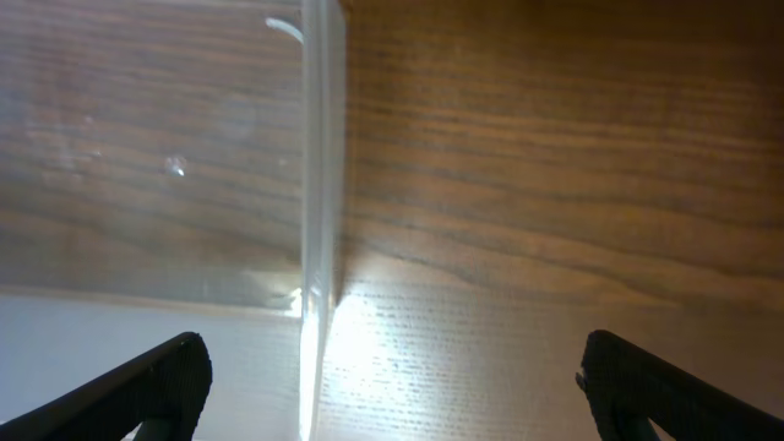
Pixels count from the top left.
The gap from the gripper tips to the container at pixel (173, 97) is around 18.0 cm.
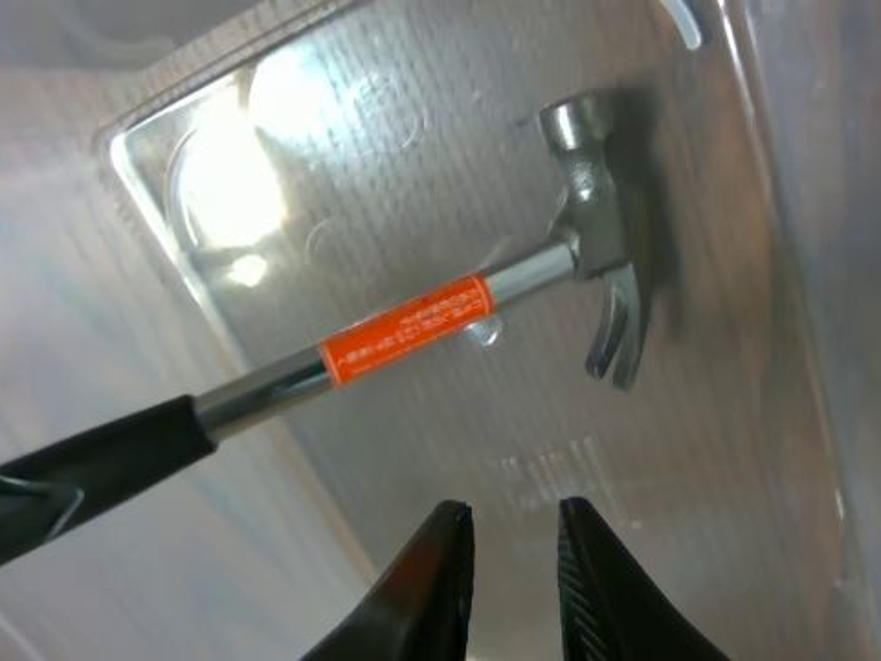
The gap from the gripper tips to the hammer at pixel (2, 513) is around 8.3 cm.
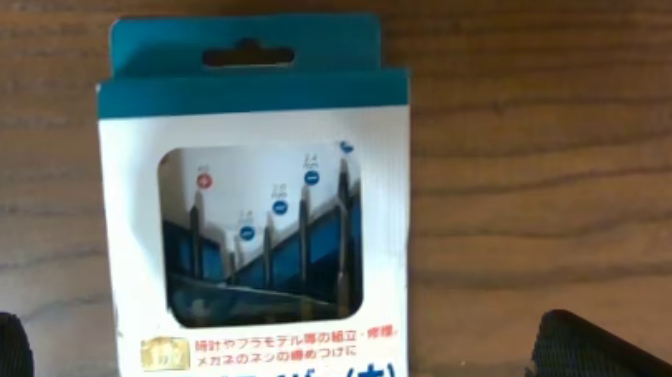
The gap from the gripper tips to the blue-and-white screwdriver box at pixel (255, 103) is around 5.9 cm.
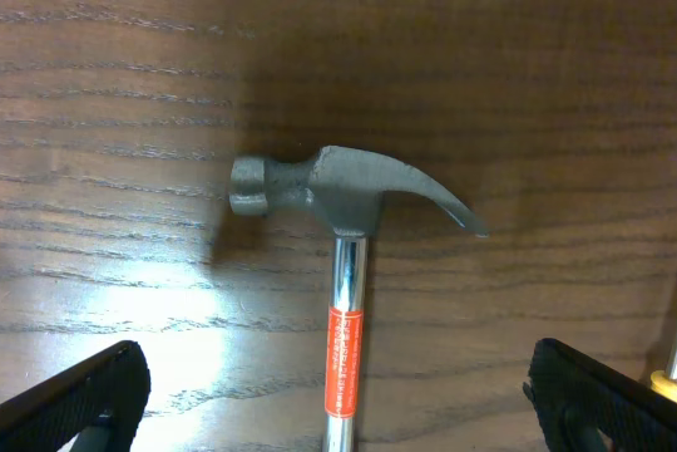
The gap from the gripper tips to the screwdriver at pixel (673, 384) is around 11.0 cm.
